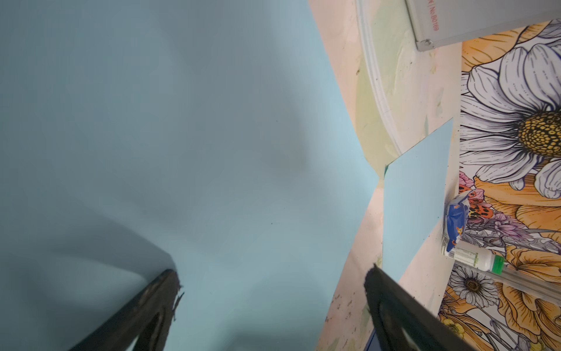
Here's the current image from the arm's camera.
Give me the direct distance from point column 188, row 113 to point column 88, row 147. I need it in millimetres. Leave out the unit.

37

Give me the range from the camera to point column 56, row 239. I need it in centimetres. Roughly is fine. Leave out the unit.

7

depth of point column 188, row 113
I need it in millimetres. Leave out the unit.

89

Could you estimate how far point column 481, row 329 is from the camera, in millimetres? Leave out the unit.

634

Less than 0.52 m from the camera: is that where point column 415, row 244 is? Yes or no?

yes

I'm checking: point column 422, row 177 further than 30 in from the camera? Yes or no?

no

